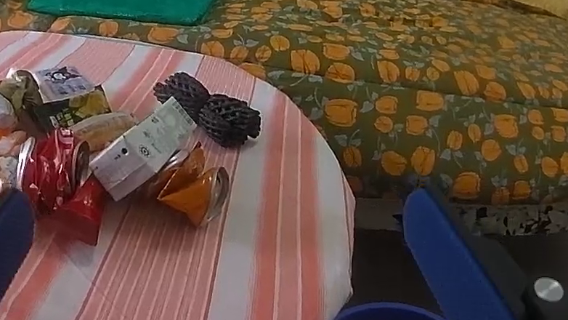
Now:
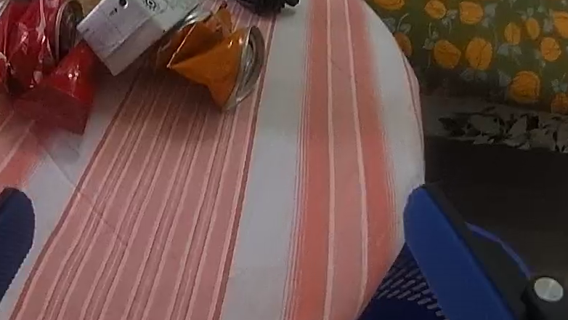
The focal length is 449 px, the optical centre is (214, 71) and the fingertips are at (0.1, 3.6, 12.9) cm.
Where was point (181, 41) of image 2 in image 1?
[167, 180]
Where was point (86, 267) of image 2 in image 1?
out of view
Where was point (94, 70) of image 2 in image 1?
[101, 197]
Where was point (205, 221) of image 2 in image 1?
[185, 307]
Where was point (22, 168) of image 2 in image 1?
[49, 269]
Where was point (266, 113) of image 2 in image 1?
[230, 230]
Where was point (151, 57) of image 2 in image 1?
[144, 189]
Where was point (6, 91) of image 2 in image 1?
[37, 212]
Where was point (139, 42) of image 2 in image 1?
[135, 179]
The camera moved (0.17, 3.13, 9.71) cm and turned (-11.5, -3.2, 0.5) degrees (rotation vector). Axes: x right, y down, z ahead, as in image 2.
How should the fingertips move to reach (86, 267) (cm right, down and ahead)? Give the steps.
In image 1: out of view, so can't triangulate
Estimated depth ≈ 18.0 cm
Right of the camera ≈ -5.7 cm
Down from the camera ≈ 8.7 cm
From the fingertips = (right, down, depth) - fingertips = (-5.7, 8.7, 18.0) - (0.1, 3.6, 12.9) = (-5.8, 5.1, 5.1) cm
Is that point where the fingertips would close? no
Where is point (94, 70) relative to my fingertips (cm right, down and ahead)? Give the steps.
In image 1: (101, 197)
Lens distortion: too large to triangulate
Estimated depth ≈ 26.3 cm
Right of the camera ≈ -7.2 cm
Down from the camera ≈ 0.0 cm
From the fingertips = (right, down, depth) - fingertips = (-7.2, 0.0, 26.3) - (0.1, 3.6, 12.9) = (-7.3, -3.6, 13.4) cm
Is that point where the fingertips would close? no
